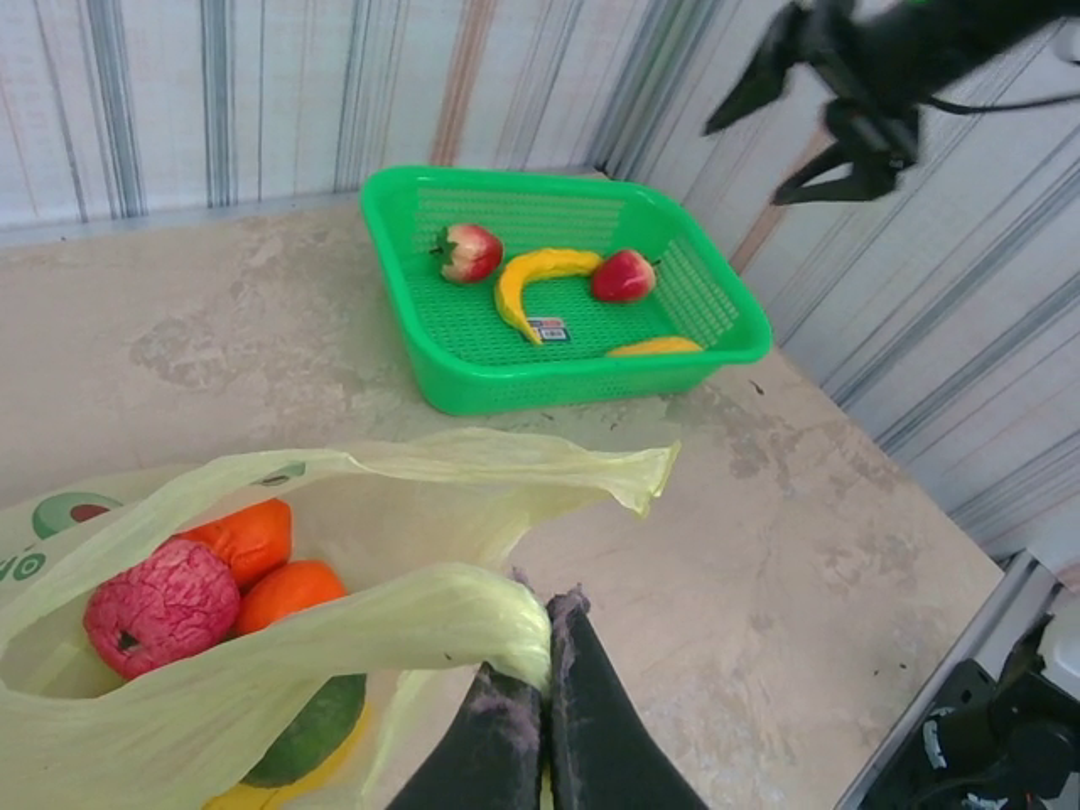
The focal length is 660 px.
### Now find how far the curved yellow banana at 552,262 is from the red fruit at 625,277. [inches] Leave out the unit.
3.2

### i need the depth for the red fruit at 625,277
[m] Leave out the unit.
0.712

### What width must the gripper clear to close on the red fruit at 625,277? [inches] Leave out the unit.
2.7

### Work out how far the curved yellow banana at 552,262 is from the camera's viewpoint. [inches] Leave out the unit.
27.8

